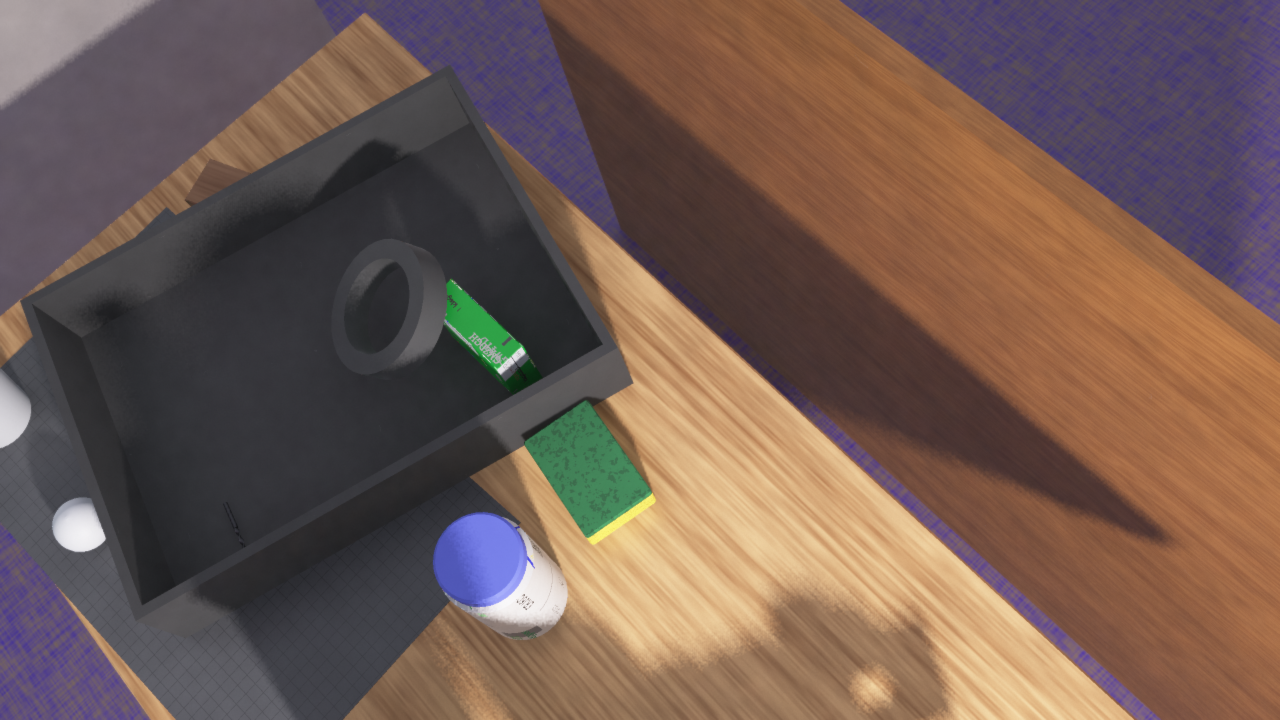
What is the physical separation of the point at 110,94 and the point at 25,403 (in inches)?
15.80

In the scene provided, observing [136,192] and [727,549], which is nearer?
[727,549]

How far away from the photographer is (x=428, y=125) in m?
1.084

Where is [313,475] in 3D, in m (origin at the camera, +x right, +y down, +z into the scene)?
(-0.261, 0.092, 1.007)

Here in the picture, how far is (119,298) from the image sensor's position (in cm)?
107.1

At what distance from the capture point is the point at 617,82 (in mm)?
1355

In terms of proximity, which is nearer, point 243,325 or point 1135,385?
point 1135,385

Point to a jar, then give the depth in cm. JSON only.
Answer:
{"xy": [500, 576], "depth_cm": 81.6}

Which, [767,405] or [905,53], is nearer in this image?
[905,53]

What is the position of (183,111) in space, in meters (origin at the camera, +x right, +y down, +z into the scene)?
(-0.507, -0.276, 1.397)

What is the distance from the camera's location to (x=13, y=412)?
1.043 m

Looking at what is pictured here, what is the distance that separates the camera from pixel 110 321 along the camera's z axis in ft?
3.577

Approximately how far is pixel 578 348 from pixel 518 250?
0.348ft

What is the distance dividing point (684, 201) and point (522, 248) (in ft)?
1.532

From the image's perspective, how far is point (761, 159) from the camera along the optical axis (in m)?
1.180

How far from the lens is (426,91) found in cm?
104.7

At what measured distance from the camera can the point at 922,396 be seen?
131.8 centimetres

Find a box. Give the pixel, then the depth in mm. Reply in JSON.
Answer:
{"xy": [488, 341], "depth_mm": 948}

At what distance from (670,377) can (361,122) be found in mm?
332
